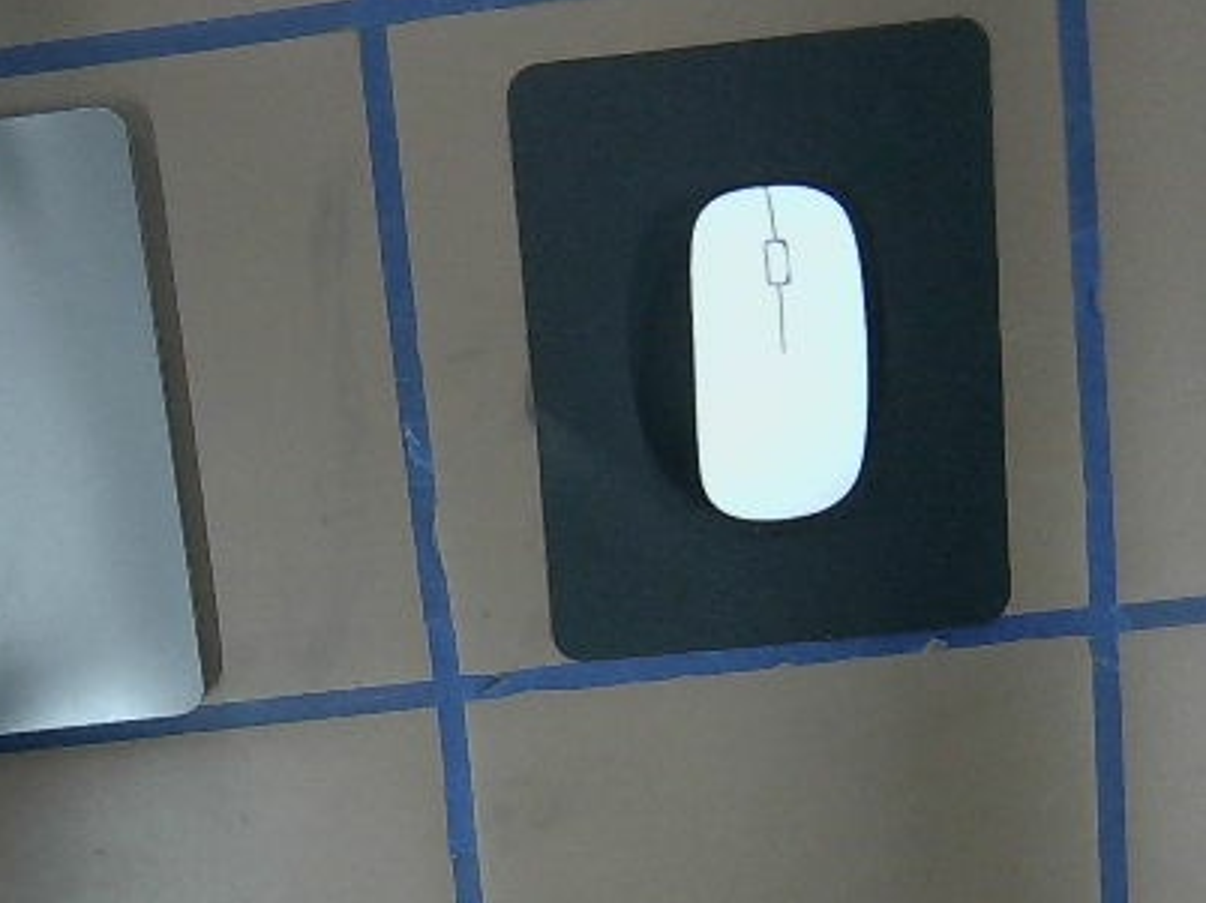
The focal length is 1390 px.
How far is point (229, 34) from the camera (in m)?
0.481
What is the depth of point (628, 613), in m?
0.508
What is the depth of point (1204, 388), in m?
0.492
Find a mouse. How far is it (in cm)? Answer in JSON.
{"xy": [781, 364], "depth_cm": 47.0}
